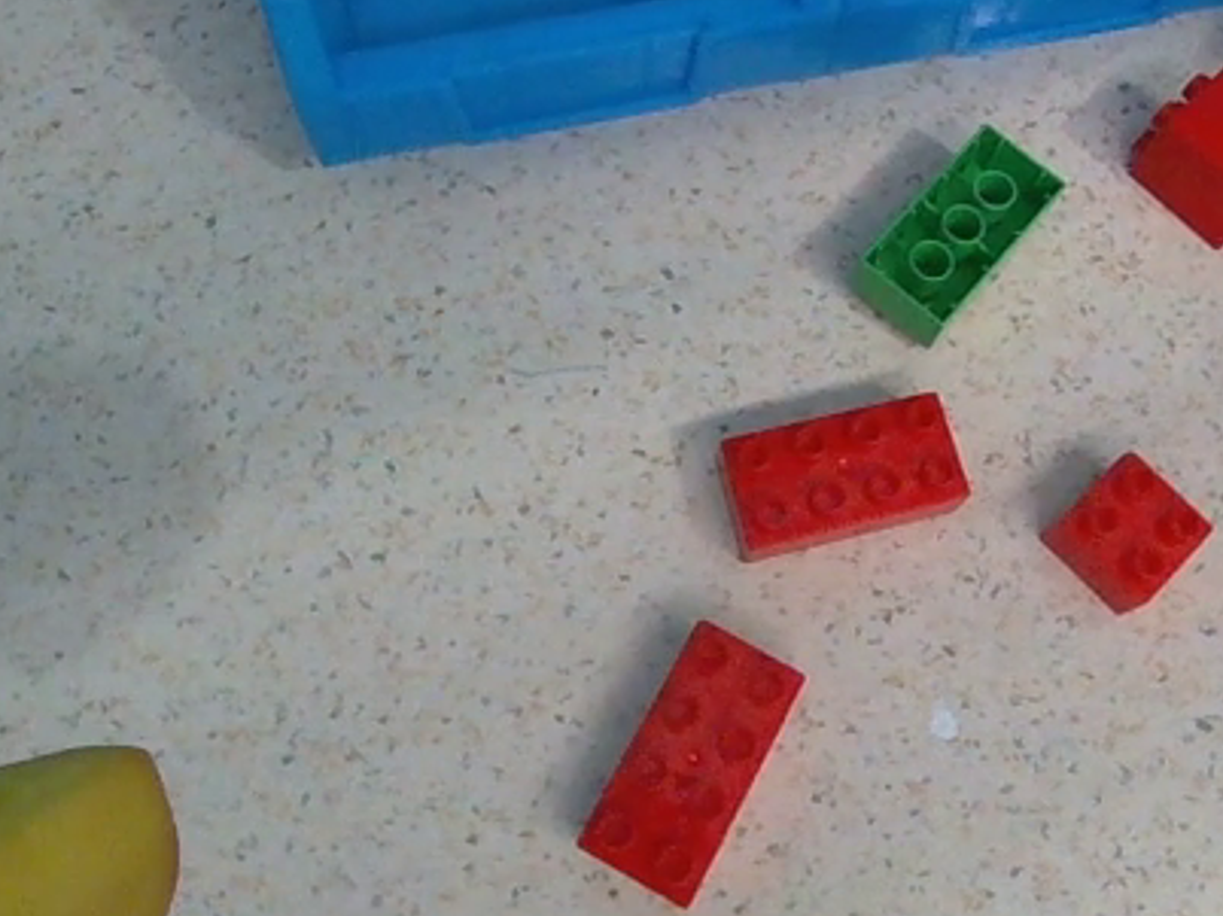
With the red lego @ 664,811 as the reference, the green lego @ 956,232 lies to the right in the picture.
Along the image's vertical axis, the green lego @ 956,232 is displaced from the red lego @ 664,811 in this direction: up.
